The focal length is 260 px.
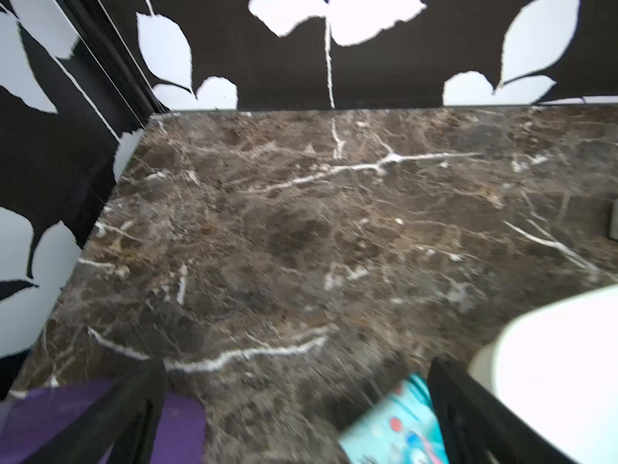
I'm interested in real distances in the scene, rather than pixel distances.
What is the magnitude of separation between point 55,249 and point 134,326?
14.5cm

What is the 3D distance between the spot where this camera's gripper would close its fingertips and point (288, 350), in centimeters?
13.9

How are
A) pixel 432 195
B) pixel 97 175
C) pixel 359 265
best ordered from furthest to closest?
1. pixel 97 175
2. pixel 432 195
3. pixel 359 265

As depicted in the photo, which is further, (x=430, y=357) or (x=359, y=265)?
(x=359, y=265)

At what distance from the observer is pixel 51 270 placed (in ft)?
0.935

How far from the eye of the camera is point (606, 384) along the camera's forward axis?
0.177 m

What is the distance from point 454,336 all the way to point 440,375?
0.505ft

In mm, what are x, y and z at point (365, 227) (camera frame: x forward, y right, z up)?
(278, 60, 5)

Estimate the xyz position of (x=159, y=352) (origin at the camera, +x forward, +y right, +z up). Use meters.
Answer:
(0.231, -0.134, -0.100)

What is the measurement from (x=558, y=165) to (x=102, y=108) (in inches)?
22.31

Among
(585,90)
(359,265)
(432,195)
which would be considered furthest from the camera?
(585,90)

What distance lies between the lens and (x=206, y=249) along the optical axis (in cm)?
27.8

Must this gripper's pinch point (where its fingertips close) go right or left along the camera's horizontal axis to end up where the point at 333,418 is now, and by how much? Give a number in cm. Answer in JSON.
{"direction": "right", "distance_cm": 2.1}

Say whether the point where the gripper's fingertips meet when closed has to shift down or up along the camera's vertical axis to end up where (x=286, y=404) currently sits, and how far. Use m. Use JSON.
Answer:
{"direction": "down", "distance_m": 0.079}

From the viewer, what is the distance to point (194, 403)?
0.677 feet

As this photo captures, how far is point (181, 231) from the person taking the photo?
290mm

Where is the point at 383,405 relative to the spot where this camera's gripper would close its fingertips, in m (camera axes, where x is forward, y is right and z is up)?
(0.088, 0.054, -0.064)

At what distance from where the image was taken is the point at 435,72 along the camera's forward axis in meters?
0.350

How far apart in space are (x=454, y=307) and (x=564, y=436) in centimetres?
9.3

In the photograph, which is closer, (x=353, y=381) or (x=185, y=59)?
(x=353, y=381)

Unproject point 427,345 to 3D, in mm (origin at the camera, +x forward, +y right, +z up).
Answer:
(223, 99, -88)

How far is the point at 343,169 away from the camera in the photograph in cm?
31.7

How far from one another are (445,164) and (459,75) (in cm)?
13.6

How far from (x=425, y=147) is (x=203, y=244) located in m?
0.285

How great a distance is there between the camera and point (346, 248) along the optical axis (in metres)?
0.268

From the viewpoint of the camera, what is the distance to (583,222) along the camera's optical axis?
266 mm

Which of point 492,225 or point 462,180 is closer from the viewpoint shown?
point 492,225
